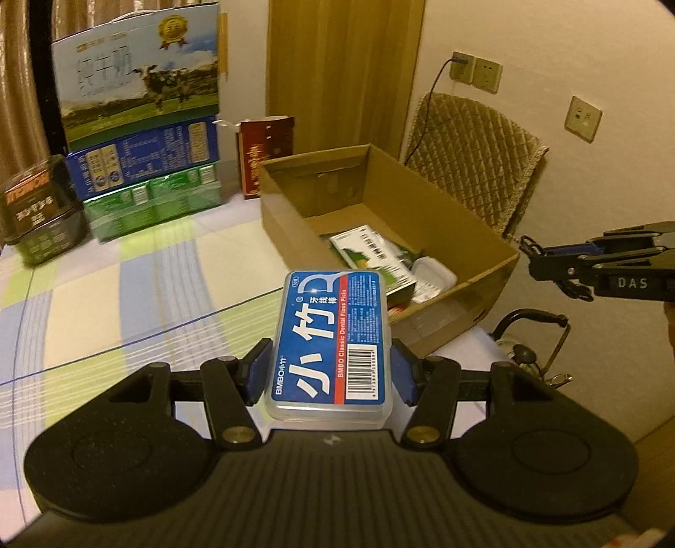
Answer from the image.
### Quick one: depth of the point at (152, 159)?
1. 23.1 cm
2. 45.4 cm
2

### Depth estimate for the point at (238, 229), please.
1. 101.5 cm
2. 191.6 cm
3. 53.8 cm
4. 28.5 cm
3

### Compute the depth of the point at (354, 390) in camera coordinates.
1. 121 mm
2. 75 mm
1

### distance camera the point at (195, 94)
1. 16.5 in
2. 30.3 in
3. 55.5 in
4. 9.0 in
1

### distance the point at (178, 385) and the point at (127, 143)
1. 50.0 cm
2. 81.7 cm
1

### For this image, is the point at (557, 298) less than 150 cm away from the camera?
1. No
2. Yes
2

